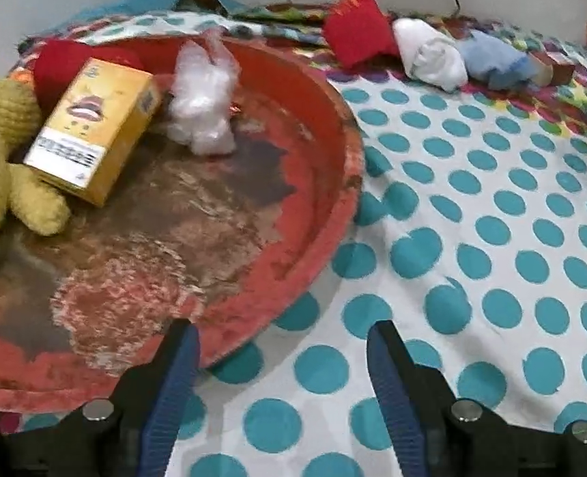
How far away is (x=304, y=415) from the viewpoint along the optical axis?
167mm

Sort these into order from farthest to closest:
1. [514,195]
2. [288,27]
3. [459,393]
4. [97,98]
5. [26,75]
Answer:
[288,27] > [26,75] > [514,195] > [97,98] > [459,393]

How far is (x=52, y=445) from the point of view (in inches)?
2.47

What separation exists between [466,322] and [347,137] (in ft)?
0.382

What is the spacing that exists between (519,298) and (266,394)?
0.472ft

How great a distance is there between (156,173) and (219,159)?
0.043 metres

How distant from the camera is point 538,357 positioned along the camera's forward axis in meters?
0.183

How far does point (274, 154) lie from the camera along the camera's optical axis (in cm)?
27.5

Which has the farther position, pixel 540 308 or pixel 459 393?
pixel 540 308

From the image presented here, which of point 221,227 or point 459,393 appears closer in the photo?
point 459,393

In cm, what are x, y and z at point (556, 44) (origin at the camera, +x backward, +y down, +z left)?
(-46.7, -27.1, -38.1)

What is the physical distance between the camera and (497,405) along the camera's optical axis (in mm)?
163

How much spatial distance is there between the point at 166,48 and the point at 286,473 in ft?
1.101

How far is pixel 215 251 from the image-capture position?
8.70 inches

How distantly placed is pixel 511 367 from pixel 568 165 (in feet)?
0.687

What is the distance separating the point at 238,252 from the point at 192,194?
2.15 inches

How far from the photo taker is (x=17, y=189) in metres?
0.223

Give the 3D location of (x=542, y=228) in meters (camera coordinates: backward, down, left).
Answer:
(-0.240, -0.004, -0.164)

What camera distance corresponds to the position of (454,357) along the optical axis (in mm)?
180

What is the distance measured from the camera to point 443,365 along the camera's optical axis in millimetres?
179

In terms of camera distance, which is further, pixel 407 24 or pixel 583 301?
pixel 407 24

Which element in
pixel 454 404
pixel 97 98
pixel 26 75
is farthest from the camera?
pixel 26 75

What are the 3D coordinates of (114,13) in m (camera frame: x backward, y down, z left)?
(-0.405, -0.260, 0.209)
